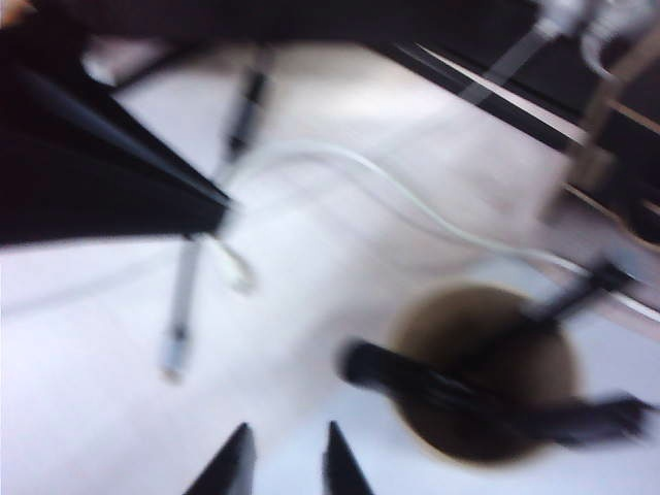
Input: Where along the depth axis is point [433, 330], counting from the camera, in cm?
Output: approx. 22.8 centimetres
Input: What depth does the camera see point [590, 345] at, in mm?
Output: approx. 274 millimetres
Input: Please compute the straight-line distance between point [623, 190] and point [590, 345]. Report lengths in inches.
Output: approx. 3.6 inches
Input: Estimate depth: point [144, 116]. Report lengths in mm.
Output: approx. 417 millimetres
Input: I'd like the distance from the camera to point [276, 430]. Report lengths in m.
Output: approx. 0.266 metres
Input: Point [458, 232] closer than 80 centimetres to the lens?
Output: yes
